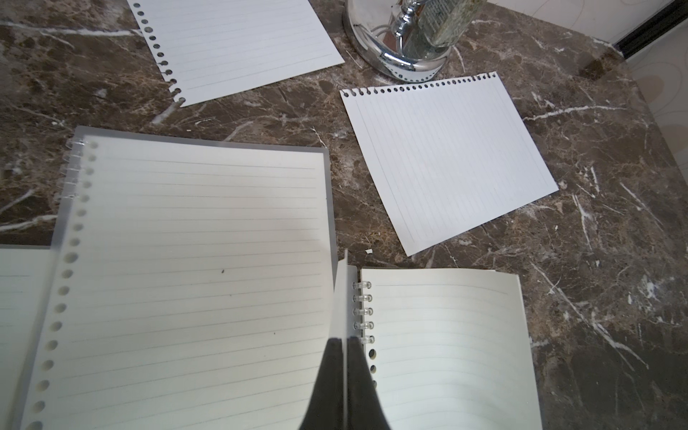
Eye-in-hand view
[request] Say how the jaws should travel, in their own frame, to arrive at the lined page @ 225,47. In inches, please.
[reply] 4.5 left, 4.7 up, 8.7 forward
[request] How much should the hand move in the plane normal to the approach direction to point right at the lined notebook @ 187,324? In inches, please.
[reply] 4.1 left, 1.9 down
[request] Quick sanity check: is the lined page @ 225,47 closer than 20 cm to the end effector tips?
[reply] no
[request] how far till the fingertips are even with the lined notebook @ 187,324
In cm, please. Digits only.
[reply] 5.1
